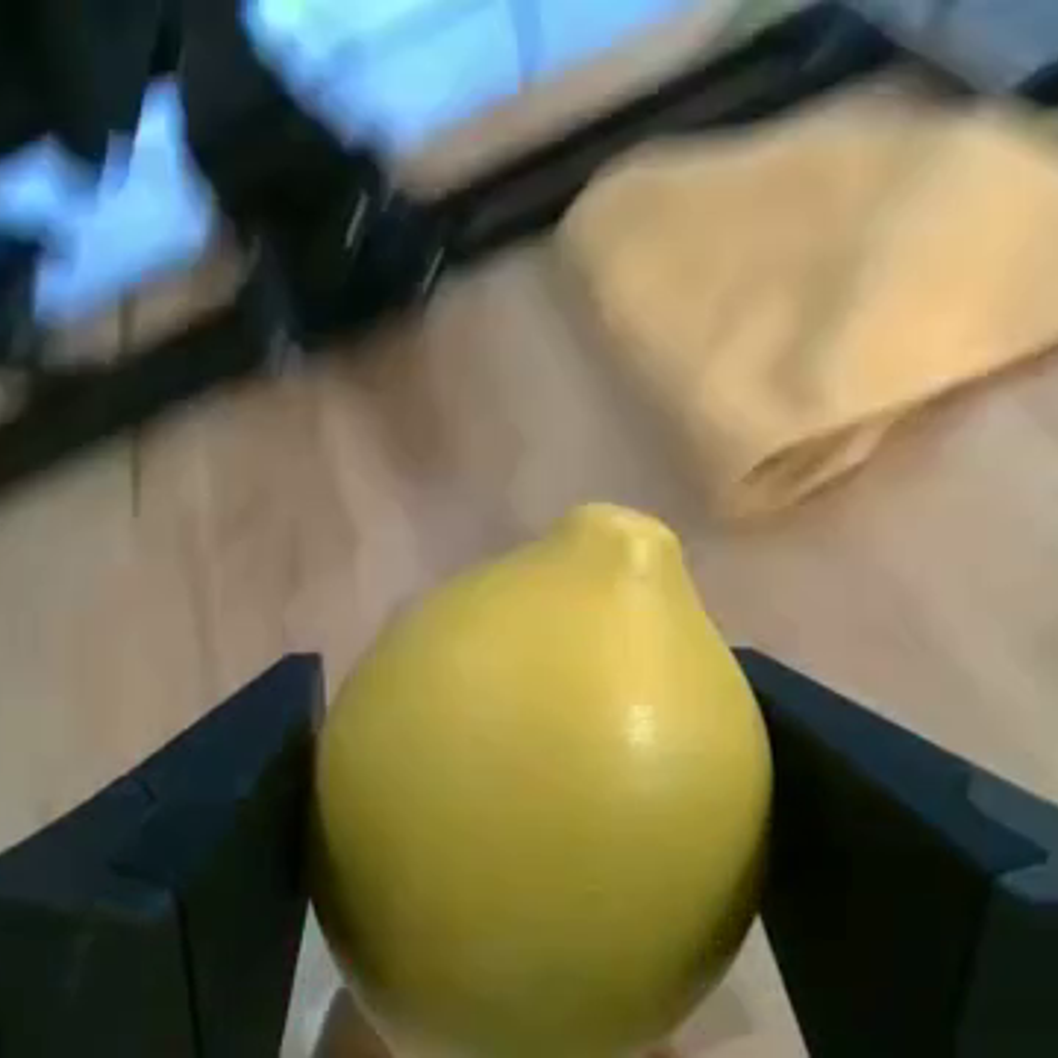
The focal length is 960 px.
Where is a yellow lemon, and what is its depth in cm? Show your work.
Location: (545, 745)
Edges: (318, 781), (768, 781)
Span in pixels = 768 - 318 = 450 px
Actual span ≈ 4.0 cm
Distance = focal length * actual span / span in pixels = 960 * 4.0 / 450 = 8.5 cm
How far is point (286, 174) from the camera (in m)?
0.525
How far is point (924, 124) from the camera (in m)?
0.481
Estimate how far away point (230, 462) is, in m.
0.579
